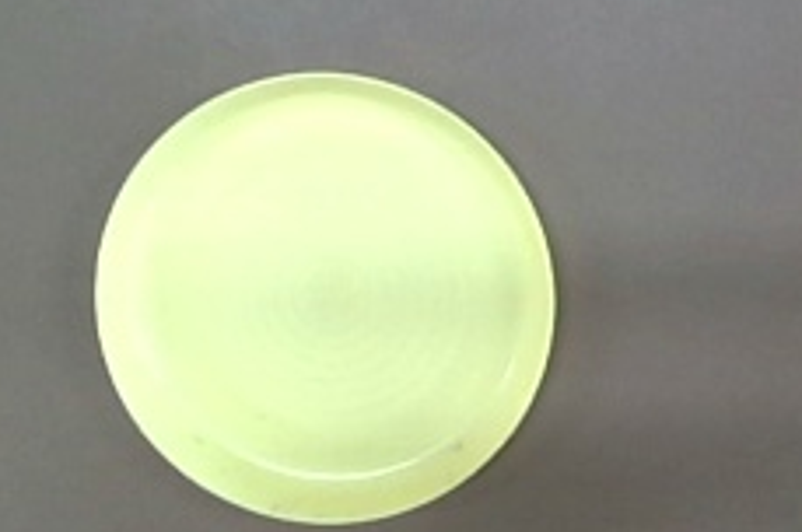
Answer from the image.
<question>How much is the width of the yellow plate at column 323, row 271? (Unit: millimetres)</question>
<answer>Approx. 186 mm</answer>
